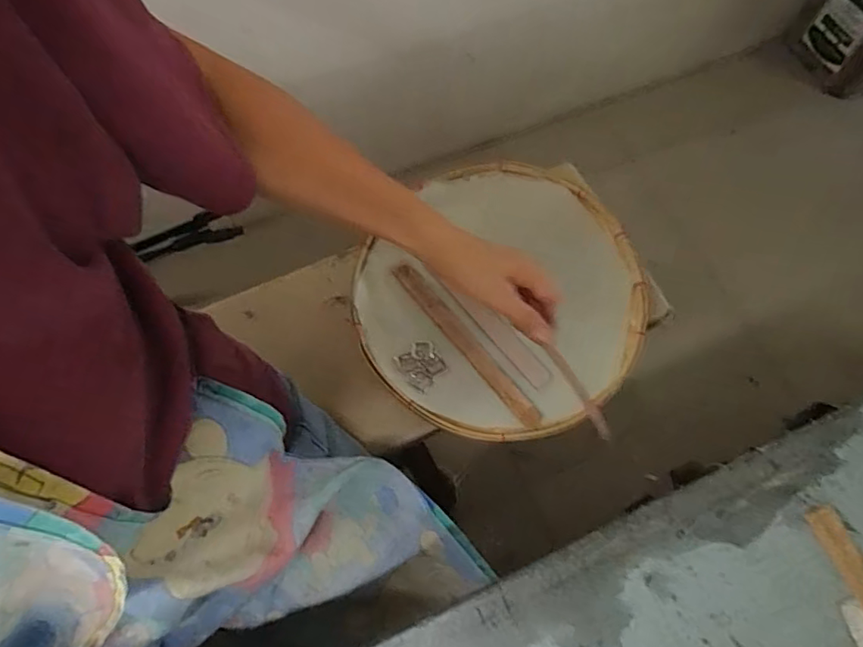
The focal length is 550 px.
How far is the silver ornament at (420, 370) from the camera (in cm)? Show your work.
Edge pixels: (399, 354), (427, 392)
True size across the line of sight ≈ 5.3 cm
Apparent size = √((427 − 399)² + (392 − 354)²) = 47 px
Distance = focal length × true size / apparent size = 550 × 5.3 / 47 = 62.0 cm
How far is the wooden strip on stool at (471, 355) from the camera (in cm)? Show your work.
Edge pixels: (397, 265), (538, 427)
True size across the line of sight ≈ 24.5 cm
Apparent size = √((538 − 397)² + (427 − 265)²) = 215 px
Distance = focal length × true size / apparent size = 550 × 24.5 / 215 = 62.7 cm
